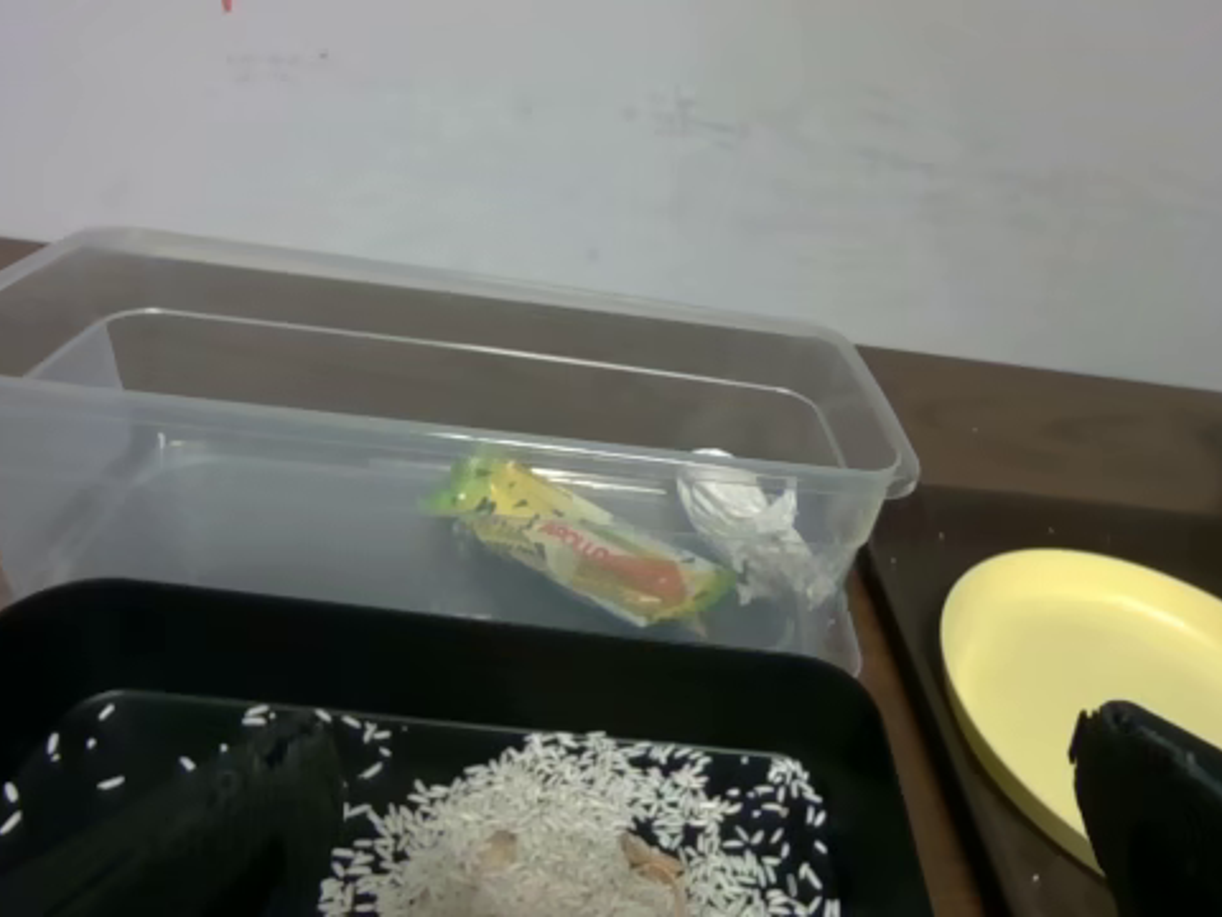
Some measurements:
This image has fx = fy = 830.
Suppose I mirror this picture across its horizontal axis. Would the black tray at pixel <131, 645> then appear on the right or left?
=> left
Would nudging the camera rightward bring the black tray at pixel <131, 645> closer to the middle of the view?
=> no
